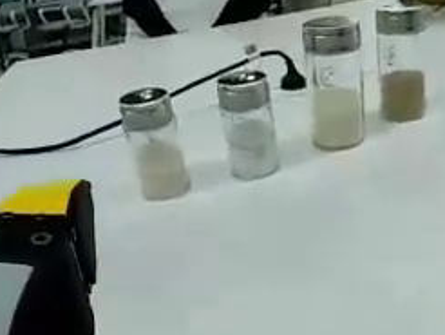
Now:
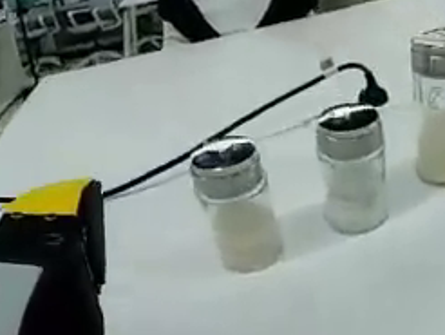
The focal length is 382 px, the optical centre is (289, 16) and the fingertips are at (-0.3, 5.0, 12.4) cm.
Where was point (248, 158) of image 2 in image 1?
[159, 98]
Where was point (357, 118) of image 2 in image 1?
[247, 77]
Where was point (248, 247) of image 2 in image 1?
[159, 173]
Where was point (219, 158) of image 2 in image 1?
[138, 98]
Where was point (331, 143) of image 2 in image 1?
[228, 98]
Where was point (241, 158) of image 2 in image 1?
[153, 98]
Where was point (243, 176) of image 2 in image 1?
[157, 114]
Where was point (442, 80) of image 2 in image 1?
[327, 58]
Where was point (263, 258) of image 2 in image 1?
[172, 188]
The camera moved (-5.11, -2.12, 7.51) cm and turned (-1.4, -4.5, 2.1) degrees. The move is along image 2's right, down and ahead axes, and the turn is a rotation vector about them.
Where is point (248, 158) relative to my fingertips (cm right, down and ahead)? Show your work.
Match in image 1: (159, 98)
Lens distortion: small
With the camera's turn undone = (159, 98) rotated by (1.4, 4.5, -2.1) degrees = (195, 91)
Shift in y = 91 - 158 = -67 px
Pixels from centre = 91 - 16 = 75 px
Depth = (focal length × move down - pixels from centre × move ahead) / shift = (382 × (-2.12) - 75 × 7.51) / (-67) = (-809.84 - 563.25) / (-67) = -1373.09 / (-67) = 20.5 cm
Right of the camera ≈ -2.3 cm
Down from the camera ≈ 8.0 cm
From the fingertips = (right, down, depth) - fingertips = (-2.3, 8.0, 20.5) - (-0.3, 5.0, 12.4) = (-2.0, 3.0, 8.1) cm
Between the fingers? no
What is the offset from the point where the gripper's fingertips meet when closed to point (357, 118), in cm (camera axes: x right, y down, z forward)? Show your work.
Match in image 1: (247, 77)
Lens distortion: small
With the camera's turn undone = (247, 77) rotated by (1.4, 4.5, -2.1) degrees = (279, 68)
Shift in x = 279 - 357 = -78 px
Pixels from centre = 279 - 289 = -10 px
Depth = (focal length × move right - pixels from centre × move ahead) / shift = (382 × (-5.11) - (-10) × 7.51) / (-78) = (-1952.02 - (-75.1)) / (-78) = -1876.92 / (-78) = 24.1 cm
Right of the camera ≈ 4.4 cm
Down from the camera ≈ 6.6 cm
From the fingertips = (right, down, depth) - fingertips = (4.4, 6.6, 24.1) - (-0.3, 5.0, 12.4) = (4.7, 1.6, 11.7) cm
Between the fingers? no
